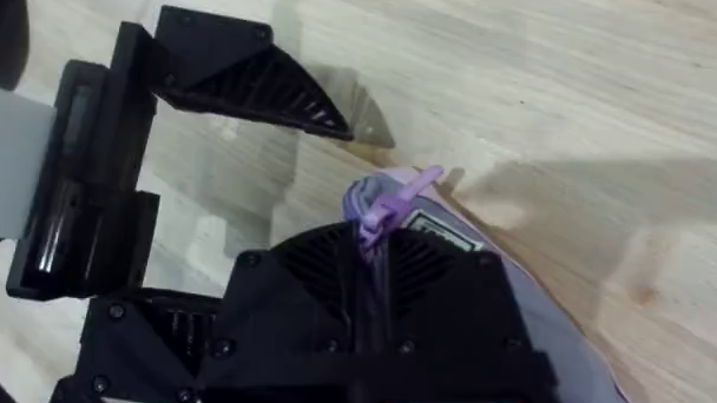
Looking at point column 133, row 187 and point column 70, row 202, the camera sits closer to point column 70, row 202.
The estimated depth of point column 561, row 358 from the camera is 229 millimeters.
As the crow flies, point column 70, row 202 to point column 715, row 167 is 306 millimeters.
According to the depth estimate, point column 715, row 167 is 218 millimeters from the camera.
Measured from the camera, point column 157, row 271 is 357 millimeters away.
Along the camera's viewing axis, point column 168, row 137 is 354 millimeters out.
